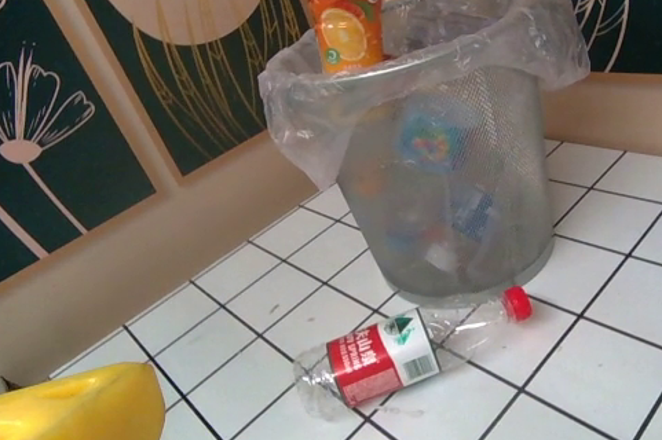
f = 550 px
- How far are the tips of the gripper jaws from the grey bin at [428, 138]? Use mm. Tell me briefly.
- It's 383 millimetres.
- how far in front of the tool tip is the bottle at [394, 354], along the approach
Use mm. Tell me briefly.
- 293 millimetres ahead.
- Is the bottle at [394, 354] to your left, gripper-wise? Answer yes or no.
- yes
